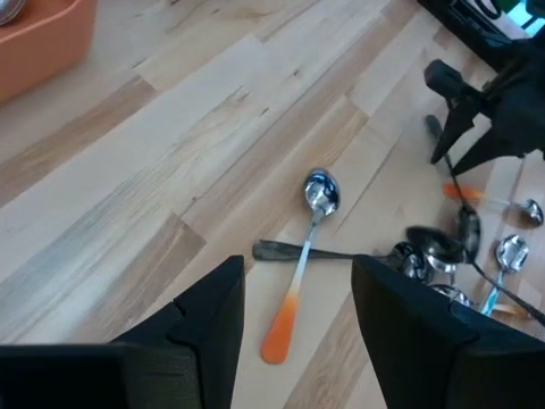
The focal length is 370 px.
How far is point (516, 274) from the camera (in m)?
0.440
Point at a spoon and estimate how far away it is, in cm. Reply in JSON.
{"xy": [321, 189], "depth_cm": 37.3}
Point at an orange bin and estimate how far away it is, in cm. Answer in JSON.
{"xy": [3, 58], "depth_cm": 25.0}
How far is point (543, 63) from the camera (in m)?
0.353
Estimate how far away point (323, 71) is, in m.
0.454
